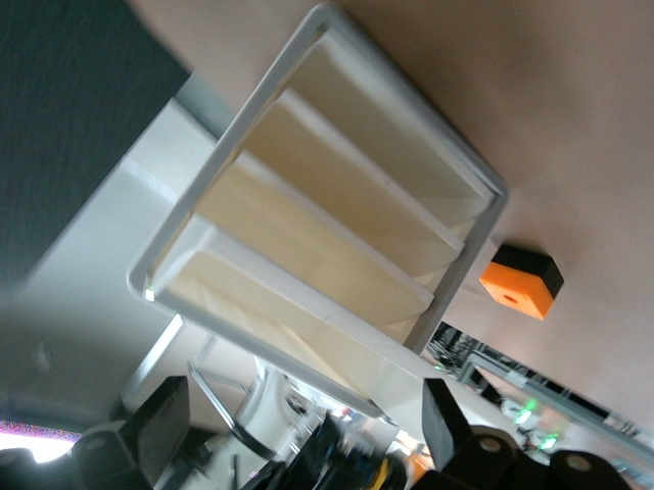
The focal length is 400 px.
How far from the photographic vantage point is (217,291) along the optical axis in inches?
13.40

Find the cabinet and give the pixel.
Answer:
(327, 204)

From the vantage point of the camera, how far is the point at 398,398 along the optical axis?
1.144 ft

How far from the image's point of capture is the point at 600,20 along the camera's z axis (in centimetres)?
22.8

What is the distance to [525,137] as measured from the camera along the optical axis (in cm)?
34.8

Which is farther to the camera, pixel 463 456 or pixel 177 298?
pixel 177 298

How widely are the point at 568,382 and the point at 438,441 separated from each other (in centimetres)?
119.8

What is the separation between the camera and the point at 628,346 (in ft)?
2.023

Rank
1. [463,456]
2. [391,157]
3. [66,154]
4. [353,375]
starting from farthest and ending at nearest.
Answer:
[66,154] > [391,157] > [353,375] > [463,456]

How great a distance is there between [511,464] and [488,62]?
29.3cm

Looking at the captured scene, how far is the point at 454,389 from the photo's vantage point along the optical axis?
9.88 inches

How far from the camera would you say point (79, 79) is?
227.0cm

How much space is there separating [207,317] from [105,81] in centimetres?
262.0

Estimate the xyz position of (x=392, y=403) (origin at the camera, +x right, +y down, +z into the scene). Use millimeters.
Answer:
(57, 142, 362)

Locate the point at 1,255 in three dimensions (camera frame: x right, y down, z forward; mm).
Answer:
(-1955, 38, 2335)

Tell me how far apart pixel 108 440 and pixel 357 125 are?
35.4 centimetres

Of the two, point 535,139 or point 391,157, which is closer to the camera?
point 535,139

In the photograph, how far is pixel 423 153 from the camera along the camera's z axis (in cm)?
42.8
